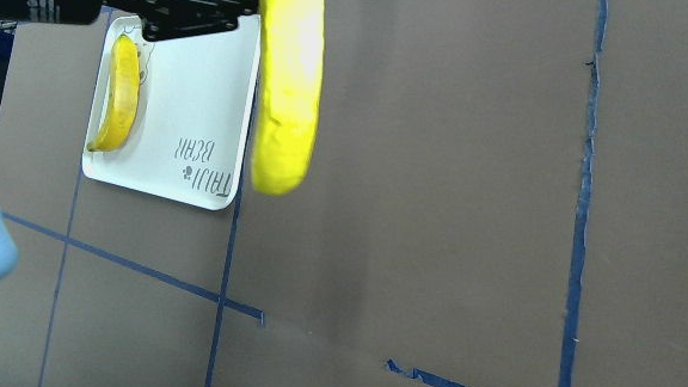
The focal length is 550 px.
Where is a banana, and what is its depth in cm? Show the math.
Position in the image: (123, 57)
Endpoints: (106, 151), (133, 43)
Apparent span = √((133 - 106)² + (151 - 43)²) = 111 px
Real span ≈ 17.2 cm
Distance = focal length × real span / apparent span = 550 × 17.2 / 111 = 85.2 cm
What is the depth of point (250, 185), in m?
0.675
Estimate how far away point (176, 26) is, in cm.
30.3
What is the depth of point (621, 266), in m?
0.412
